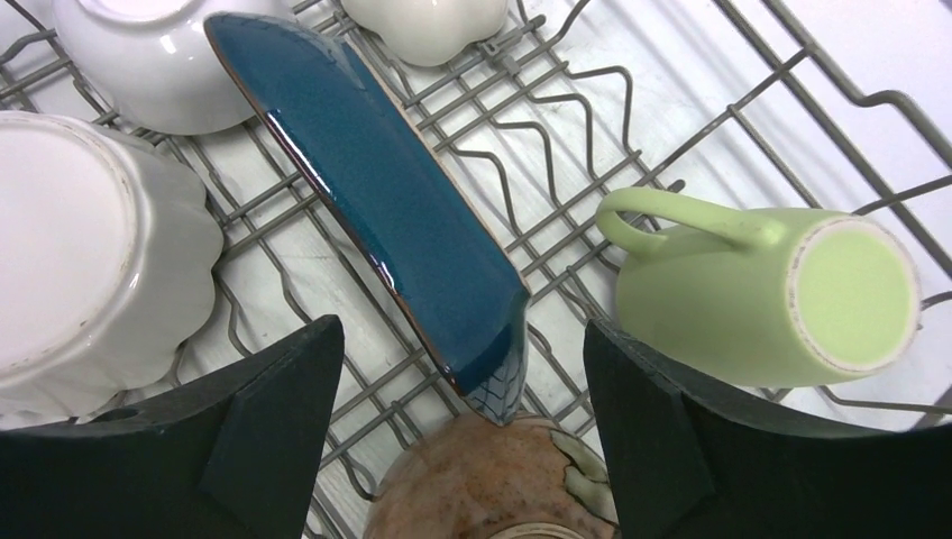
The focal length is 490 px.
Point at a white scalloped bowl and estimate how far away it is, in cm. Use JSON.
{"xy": [110, 233], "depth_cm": 19.7}
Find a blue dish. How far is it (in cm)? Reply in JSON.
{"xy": [328, 112], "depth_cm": 12.5}
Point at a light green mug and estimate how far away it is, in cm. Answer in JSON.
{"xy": [771, 294], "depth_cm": 16.6}
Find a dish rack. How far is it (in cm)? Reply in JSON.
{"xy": [494, 106], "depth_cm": 28.7}
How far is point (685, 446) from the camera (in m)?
0.082
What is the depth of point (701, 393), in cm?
8.6
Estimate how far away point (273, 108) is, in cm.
11.7
